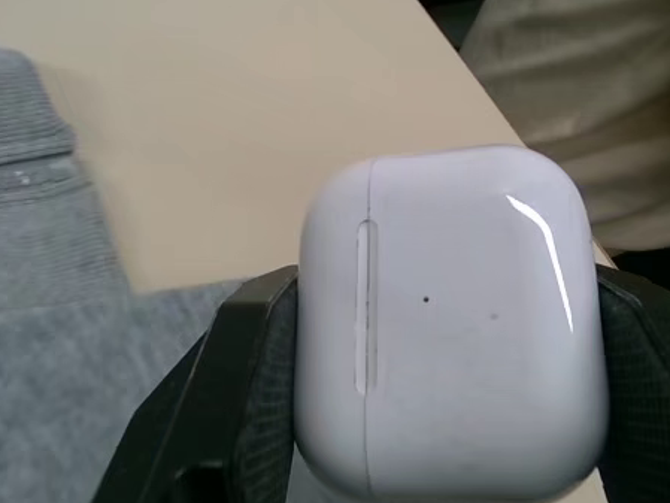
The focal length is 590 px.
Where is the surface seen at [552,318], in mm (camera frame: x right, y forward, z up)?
(28, 75, -9)

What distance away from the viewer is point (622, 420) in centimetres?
7.2

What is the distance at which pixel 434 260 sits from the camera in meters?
0.08

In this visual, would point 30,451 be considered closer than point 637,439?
No

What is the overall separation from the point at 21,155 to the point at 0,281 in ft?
0.16

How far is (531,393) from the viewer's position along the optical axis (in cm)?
7.2

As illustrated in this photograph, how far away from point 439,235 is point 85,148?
17.5cm

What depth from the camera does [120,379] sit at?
0.14 meters

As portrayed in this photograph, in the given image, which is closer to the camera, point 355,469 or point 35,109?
point 355,469

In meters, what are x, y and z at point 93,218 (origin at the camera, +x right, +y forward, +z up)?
(-0.076, 0.191, 0.011)

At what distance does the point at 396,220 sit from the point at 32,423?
10.1cm

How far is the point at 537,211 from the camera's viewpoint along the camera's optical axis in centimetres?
8.2

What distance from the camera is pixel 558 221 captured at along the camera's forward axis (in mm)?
82

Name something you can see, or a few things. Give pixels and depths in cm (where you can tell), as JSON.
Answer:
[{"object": "white earbud case", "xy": [449, 311], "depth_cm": 7.8}, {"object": "cream shirt", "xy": [628, 57]}]

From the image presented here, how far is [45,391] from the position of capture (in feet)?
0.46

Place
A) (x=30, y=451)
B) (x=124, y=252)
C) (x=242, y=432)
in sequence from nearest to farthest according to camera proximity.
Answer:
(x=242, y=432)
(x=30, y=451)
(x=124, y=252)

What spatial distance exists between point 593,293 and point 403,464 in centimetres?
3.5

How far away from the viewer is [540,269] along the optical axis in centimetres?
7.8
